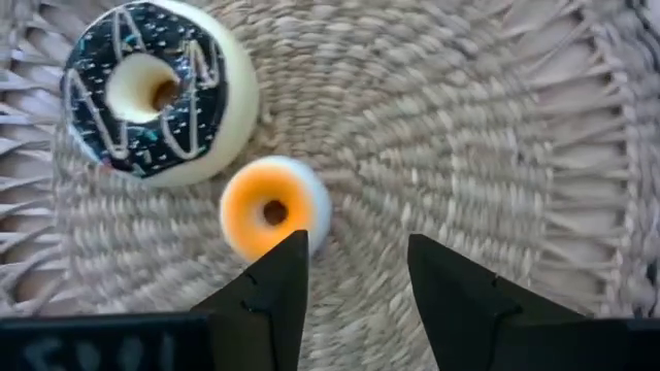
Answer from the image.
1. If the dark brown donut at pixel 155,91 were pushed sideways toward the image's nearest edge, would it go right or left?
[1] right
[2] left
2
2. To widen the gap between the dark brown donut at pixel 155,91 and the tiny orange donut at pixel 270,209, which way in the picture should the dark brown donut at pixel 155,91 be slid, left or right?
[1] left
[2] right
1
